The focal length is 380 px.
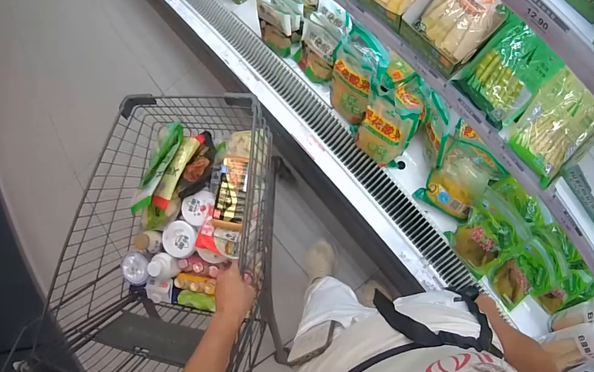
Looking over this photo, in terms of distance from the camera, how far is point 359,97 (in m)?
0.943

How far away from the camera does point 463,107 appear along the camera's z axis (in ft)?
2.138

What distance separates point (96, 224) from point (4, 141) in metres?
1.725

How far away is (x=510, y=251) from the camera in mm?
807

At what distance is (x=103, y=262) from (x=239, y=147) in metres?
0.484

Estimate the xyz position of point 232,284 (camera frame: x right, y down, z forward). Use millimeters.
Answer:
(-110, 170, 628)

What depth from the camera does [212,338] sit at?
0.543 m

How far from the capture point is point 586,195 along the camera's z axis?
1.711 ft

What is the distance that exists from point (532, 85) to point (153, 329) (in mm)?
966

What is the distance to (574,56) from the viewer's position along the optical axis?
0.325 m

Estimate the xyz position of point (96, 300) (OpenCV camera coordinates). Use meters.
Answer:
(-0.532, 0.312, 0.869)

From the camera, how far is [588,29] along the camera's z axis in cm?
30.7

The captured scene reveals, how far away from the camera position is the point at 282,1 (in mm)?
965

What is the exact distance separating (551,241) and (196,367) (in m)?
0.843

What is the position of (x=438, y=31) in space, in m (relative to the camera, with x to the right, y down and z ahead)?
(0.276, -0.293, 0.641)

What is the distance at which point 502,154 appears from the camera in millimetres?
633
